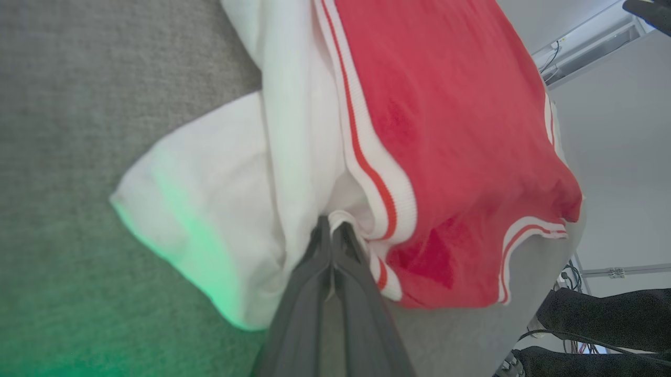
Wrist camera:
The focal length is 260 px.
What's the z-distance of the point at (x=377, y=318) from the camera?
62 millimeters
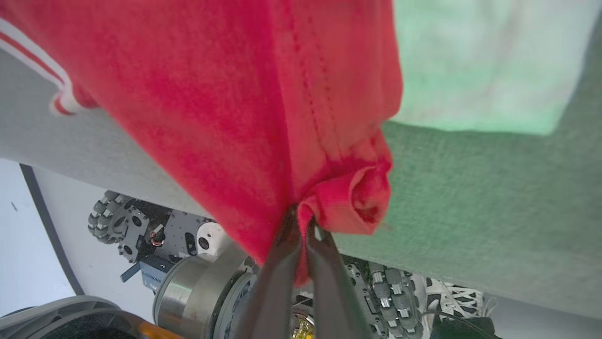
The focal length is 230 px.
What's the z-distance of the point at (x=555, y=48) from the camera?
56 millimeters
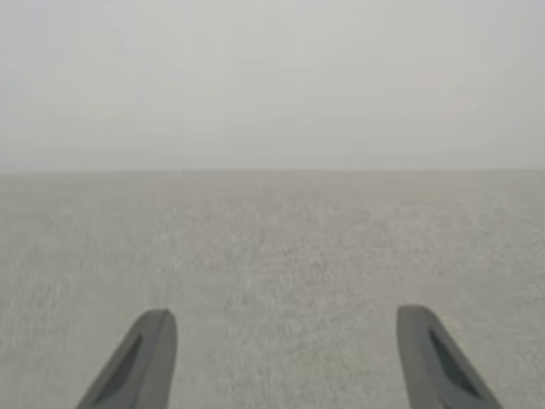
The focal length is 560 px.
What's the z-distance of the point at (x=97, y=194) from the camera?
338 millimeters
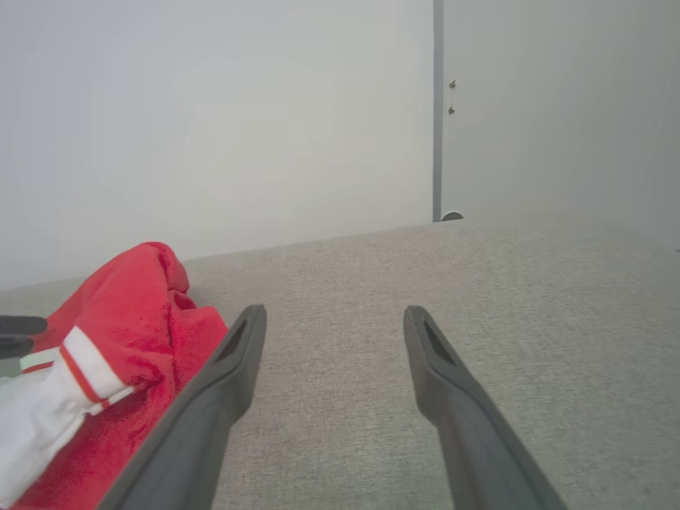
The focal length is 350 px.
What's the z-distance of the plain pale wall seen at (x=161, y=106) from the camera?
493 millimeters
